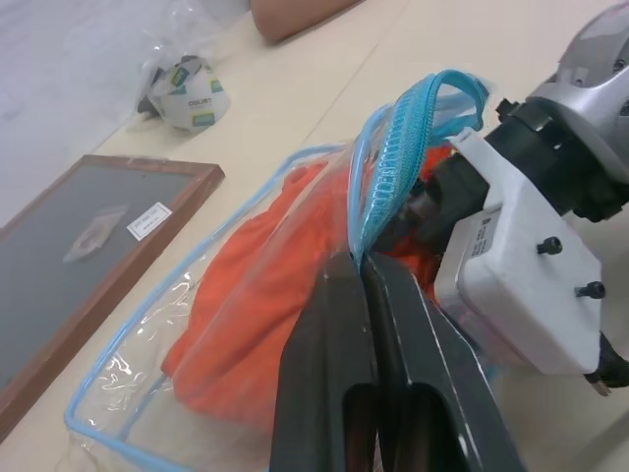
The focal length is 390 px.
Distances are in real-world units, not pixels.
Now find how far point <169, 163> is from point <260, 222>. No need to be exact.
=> about 31 centimetres
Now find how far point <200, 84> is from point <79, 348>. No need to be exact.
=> about 32 centimetres
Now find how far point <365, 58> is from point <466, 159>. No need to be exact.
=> about 41 centimetres
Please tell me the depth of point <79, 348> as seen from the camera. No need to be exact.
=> about 32 centimetres
